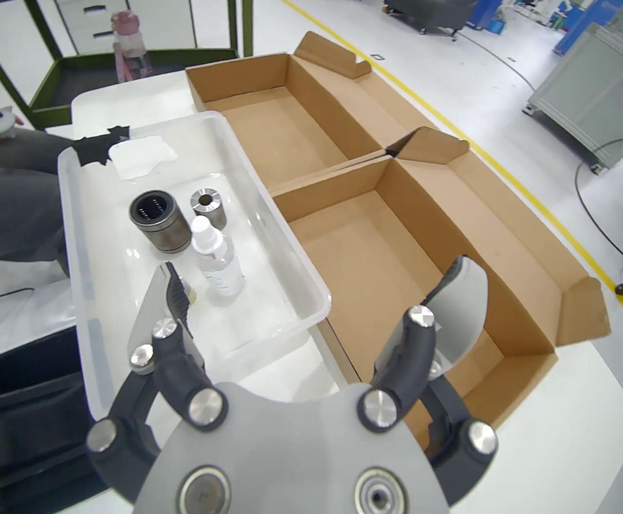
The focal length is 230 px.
approx. length of the bearing: 83 millimetres.
the bearing real width: 49 millimetres.
camera depth of the bearing: 256 millimetres.
